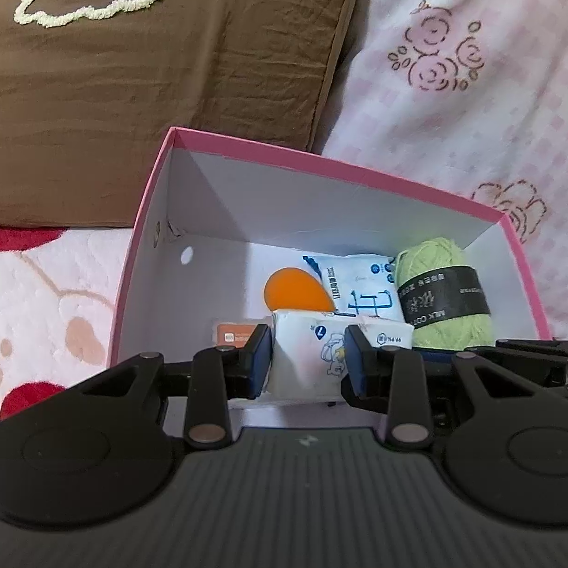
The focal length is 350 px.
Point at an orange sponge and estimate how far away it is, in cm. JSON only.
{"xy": [290, 287], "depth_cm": 24.4}
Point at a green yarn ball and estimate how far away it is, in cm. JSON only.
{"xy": [468, 331], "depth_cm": 24.1}
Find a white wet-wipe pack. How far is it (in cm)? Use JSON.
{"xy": [308, 358], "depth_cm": 14.3}
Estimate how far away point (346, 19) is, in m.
0.22
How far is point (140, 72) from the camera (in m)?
0.18
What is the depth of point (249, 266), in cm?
28.1
